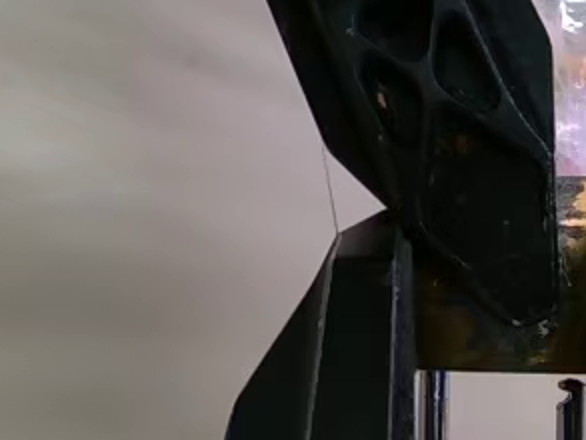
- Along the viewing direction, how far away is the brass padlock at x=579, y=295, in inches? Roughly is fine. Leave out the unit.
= 3
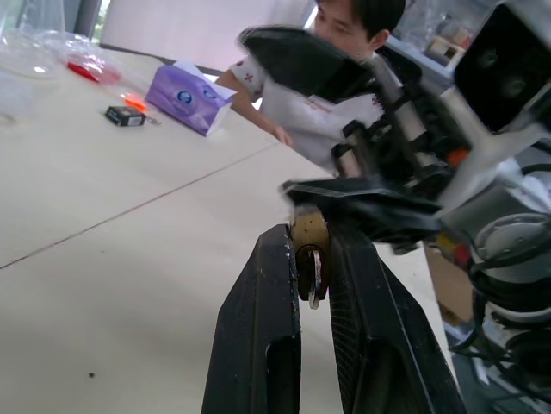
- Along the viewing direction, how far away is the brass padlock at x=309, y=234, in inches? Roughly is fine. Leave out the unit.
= 4
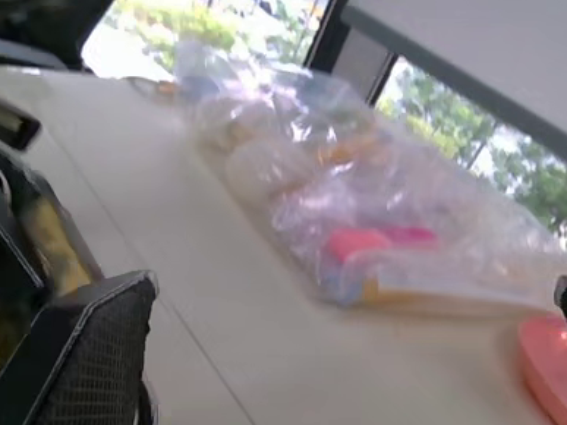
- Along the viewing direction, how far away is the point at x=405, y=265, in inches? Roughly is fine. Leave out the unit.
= 16
